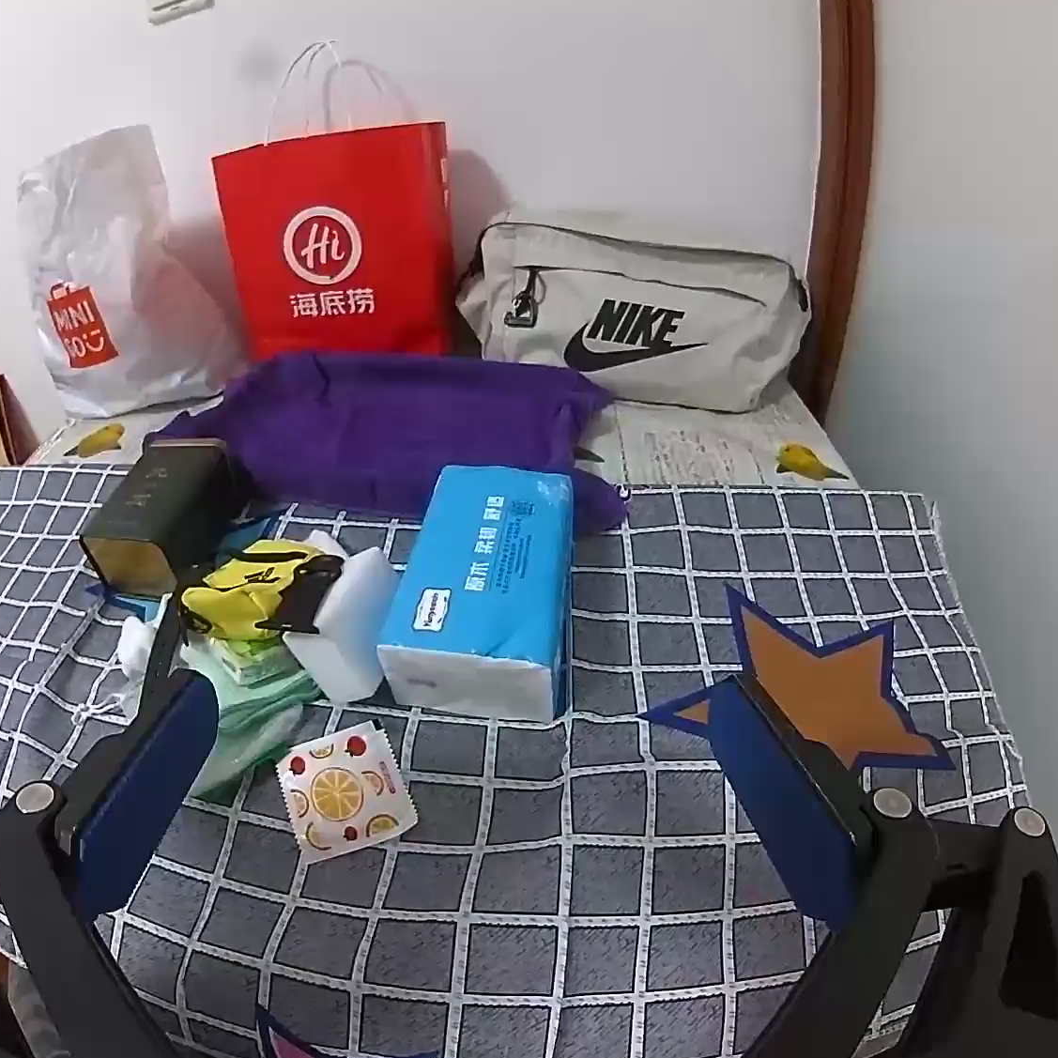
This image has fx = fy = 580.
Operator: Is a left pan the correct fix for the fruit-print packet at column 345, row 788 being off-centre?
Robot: yes
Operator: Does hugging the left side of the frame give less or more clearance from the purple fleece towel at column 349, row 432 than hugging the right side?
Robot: less
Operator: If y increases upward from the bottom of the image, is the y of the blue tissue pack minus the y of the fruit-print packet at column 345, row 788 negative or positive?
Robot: positive
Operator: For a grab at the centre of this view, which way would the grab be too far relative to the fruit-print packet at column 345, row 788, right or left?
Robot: right
